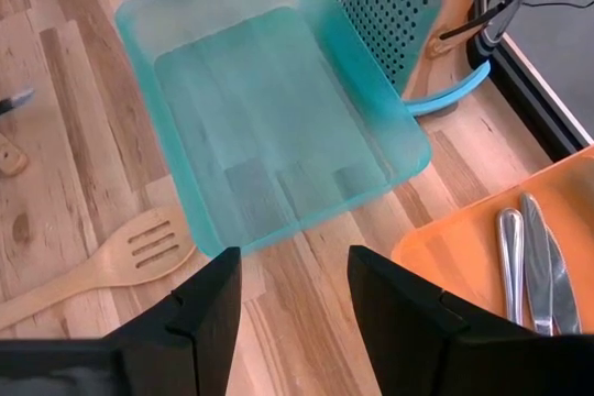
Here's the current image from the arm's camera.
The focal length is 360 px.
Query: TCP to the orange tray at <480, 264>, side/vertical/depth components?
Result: Right by 16.8 centimetres; down by 10.1 centimetres; forward by 16.3 centimetres.
